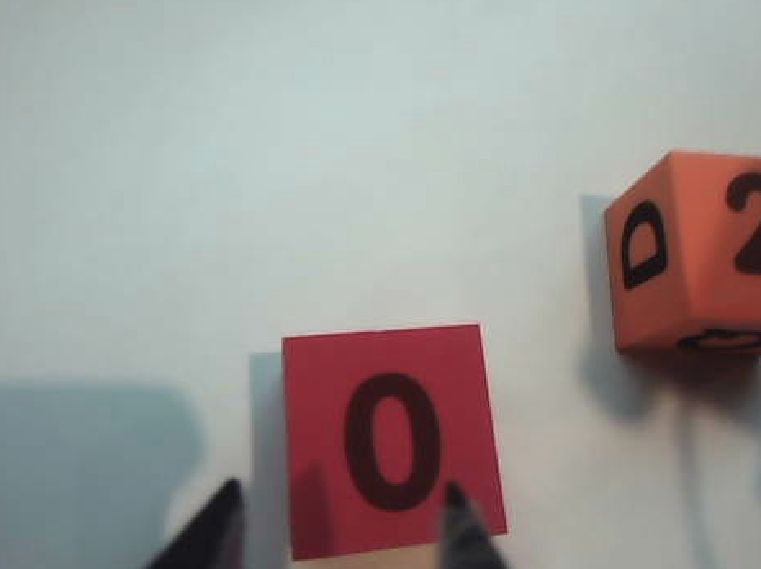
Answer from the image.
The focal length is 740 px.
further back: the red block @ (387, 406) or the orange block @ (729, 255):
The orange block
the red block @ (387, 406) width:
49 mm
